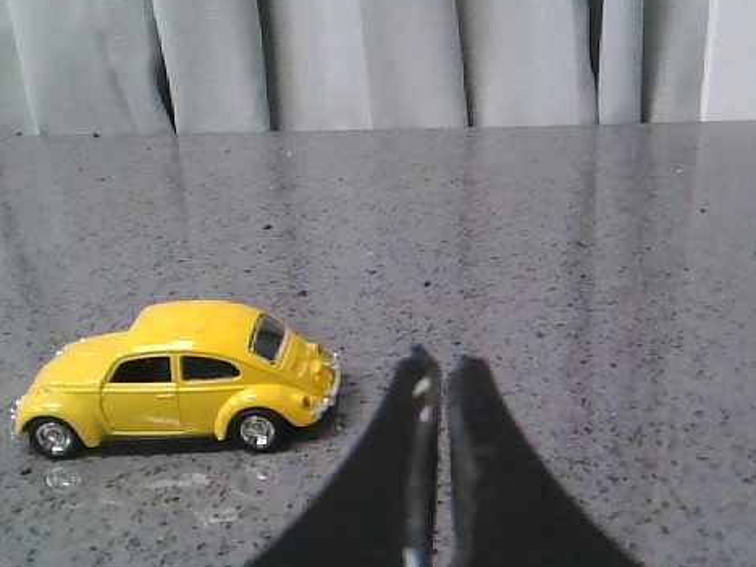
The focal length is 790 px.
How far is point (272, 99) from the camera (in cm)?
67.0
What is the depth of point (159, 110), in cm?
65.5
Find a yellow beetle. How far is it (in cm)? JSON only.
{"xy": [217, 369], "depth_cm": 26.3}
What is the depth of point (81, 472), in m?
0.264
